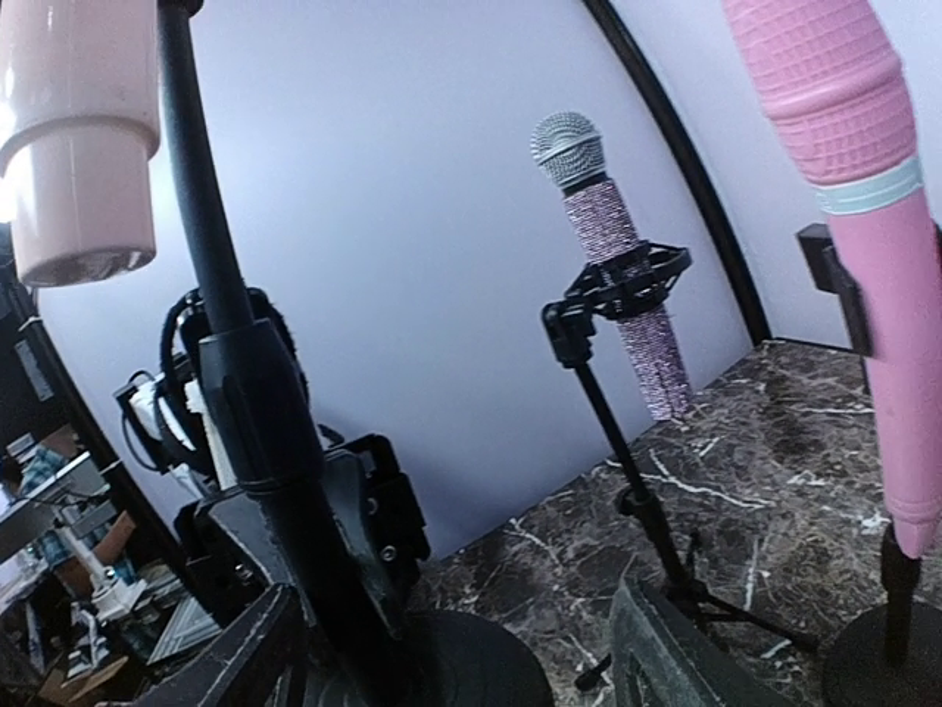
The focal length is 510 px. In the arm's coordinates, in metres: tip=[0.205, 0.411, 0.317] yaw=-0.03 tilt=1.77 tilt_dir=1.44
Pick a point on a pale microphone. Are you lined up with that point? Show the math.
Pale microphone: pixel (822, 62)
Spot straight below the gripper: below the picture
Error right in the picture ~ 0.131 m
Error up in the picture ~ 0.016 m
Picture right, in the arm's axes = (cos(yaw), sin(yaw)) = (cos(-0.03), sin(-0.03)) = (1.000, -0.030)
Picture up, in the arm's axes = (-sin(yaw), cos(yaw)) = (0.030, 1.000)
Move = error right * picture right + error up * picture up = 0.131 * (1.000, -0.030) + 0.016 * (0.030, 1.000) = (0.131, 0.012) m
Target = tip + move = (0.205, 0.411) + (0.131, 0.012) = (0.336, 0.423) m
Distance to move = sqrt(0.131**2 + 0.012**2) = 0.132 m
Lined up (within 0.02 m)? 0.132 >= 0.02, so no
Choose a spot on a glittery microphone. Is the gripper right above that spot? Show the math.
Glittery microphone: pixel (567, 143)
Spot straight below the gripper: below the picture
Error right in the picture ~ 0.127 m
Error up in the picture ~ 0.256 m
Picture right, in the arm's axes = (cos(yaw), sin(yaw)) = (cos(-0.03), sin(-0.03)) = (1.000, -0.030)
Picture up, in the arm's axes = (-sin(yaw), cos(yaw)) = (0.030, 1.000)
Move = error right * picture right + error up * picture up = 0.127 * (1.000, -0.030) + 0.256 * (0.030, 1.000) = (0.135, 0.252) m
Target = tip + move = (0.205, 0.411) + (0.135, 0.252) = (0.340, 0.663) m
Distance to move = sqrt(0.135**2 + 0.252**2) = 0.286 m
Lined up (within 0.02 m)? 0.286 >= 0.02, so no
